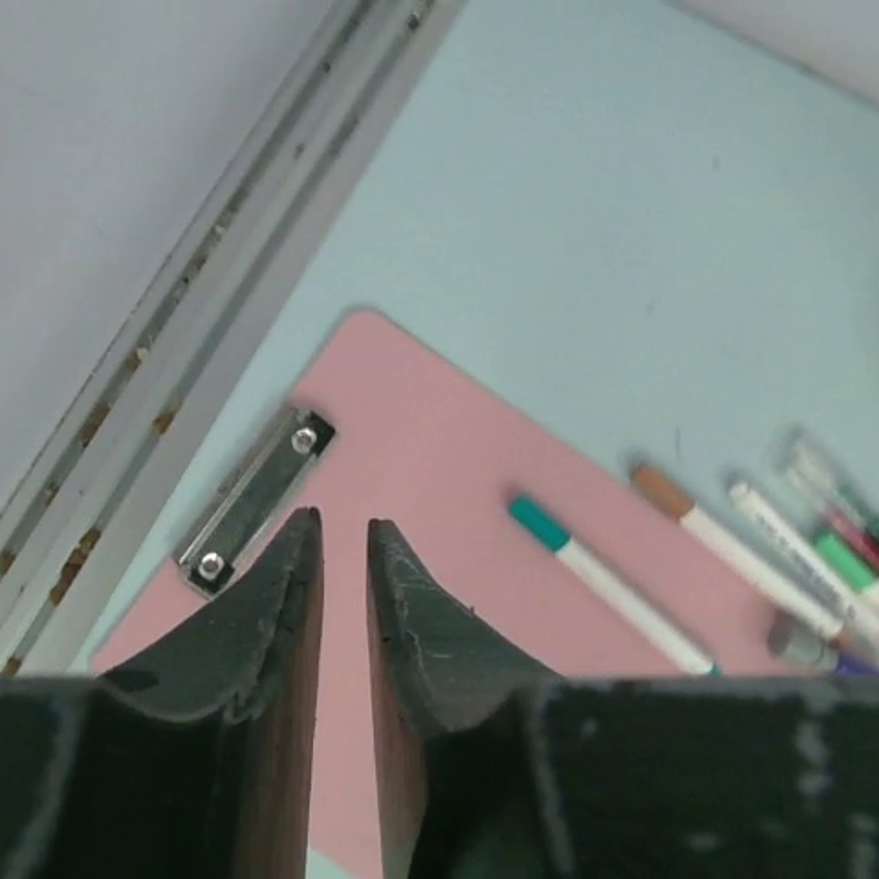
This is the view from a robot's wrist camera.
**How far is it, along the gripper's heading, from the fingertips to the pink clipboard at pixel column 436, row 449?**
It's 6.3 inches.

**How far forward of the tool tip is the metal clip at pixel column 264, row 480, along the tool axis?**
5.5 inches.

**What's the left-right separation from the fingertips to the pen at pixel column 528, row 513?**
It's 3.5 inches right.

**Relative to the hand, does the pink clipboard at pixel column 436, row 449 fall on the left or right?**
Right, as far as I can tell.

